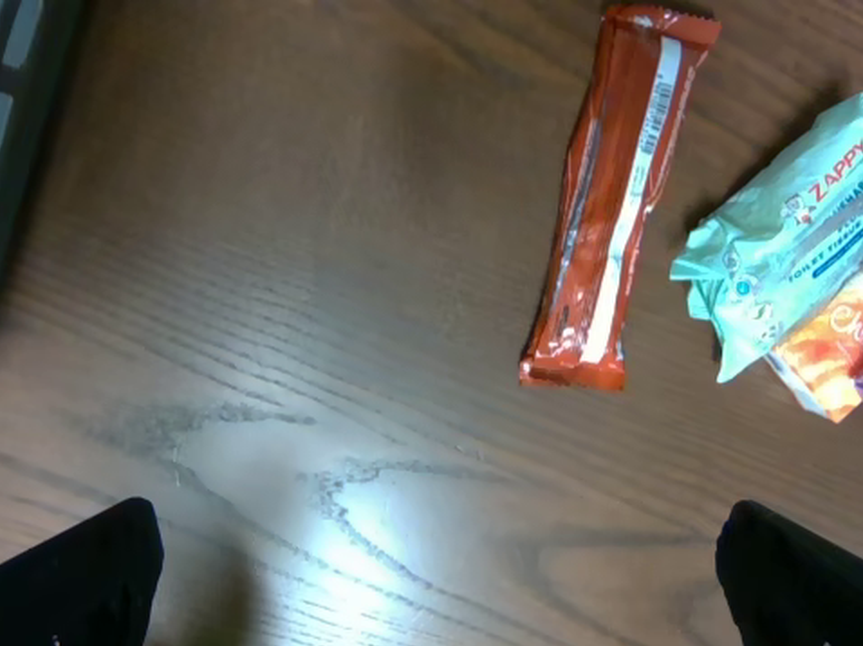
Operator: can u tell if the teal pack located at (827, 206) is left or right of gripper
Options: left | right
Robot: right
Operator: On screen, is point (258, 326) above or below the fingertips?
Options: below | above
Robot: above
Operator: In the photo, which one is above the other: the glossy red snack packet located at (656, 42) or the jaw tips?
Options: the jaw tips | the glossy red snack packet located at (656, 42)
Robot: the glossy red snack packet located at (656, 42)
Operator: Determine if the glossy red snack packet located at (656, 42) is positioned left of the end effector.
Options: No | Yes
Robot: No
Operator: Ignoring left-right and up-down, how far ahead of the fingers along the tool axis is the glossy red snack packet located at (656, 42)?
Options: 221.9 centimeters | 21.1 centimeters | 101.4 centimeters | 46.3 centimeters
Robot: 21.1 centimeters
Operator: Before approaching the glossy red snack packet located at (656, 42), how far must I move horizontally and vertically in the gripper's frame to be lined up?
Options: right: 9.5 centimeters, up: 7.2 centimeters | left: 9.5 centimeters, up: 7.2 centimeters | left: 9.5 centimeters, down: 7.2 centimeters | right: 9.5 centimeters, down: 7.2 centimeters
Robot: right: 9.5 centimeters, up: 7.2 centimeters
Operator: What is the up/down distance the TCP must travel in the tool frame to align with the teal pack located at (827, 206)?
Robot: Up: 0.8 centimeters
